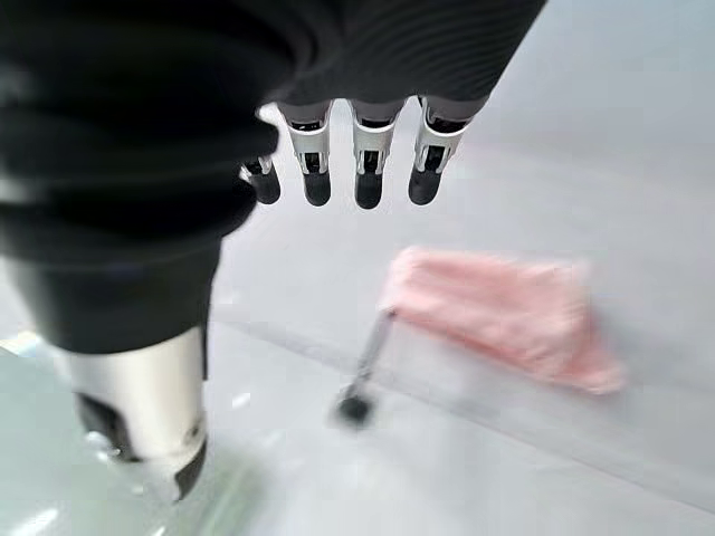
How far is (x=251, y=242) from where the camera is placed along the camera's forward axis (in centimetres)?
89.3

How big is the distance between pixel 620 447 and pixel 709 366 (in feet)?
0.86

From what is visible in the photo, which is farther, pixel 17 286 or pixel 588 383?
pixel 588 383

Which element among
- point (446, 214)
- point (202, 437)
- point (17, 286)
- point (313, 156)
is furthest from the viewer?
point (446, 214)

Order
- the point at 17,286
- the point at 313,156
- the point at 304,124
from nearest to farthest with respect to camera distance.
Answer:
1. the point at 17,286
2. the point at 304,124
3. the point at 313,156

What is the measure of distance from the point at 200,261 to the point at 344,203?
93.3 cm

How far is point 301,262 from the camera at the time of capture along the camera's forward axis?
83.8cm

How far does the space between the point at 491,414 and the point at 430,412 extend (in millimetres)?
98

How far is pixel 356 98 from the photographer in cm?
9.9

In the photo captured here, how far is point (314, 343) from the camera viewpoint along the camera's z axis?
69.6cm

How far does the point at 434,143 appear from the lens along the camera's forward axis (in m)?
0.15

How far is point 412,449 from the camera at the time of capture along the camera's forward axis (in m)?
0.56

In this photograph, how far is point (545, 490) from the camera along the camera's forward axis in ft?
1.69

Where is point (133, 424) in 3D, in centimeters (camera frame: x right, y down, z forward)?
(-6.9, 4.6, 11.8)

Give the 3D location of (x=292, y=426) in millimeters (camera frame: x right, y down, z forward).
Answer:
(-80, 235, 597)

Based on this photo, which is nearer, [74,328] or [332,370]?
[74,328]

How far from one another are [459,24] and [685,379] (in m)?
0.81

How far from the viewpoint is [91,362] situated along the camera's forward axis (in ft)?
0.31

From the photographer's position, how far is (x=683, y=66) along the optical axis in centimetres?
75.3

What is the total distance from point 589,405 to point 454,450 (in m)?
0.25

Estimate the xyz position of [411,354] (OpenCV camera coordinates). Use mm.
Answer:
(137, 129, 670)

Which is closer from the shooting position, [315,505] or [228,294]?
[315,505]

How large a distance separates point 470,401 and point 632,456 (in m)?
0.24
